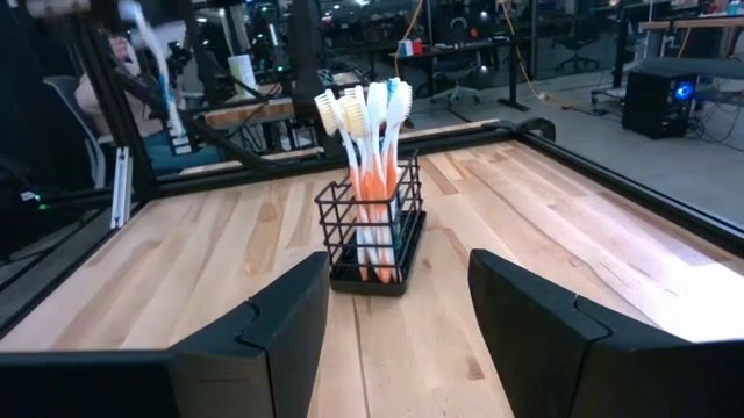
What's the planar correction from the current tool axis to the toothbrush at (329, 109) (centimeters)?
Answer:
Move the gripper 4 cm to the left and 2 cm up.
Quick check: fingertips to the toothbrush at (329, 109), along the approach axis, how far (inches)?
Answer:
Looks like 8 in.
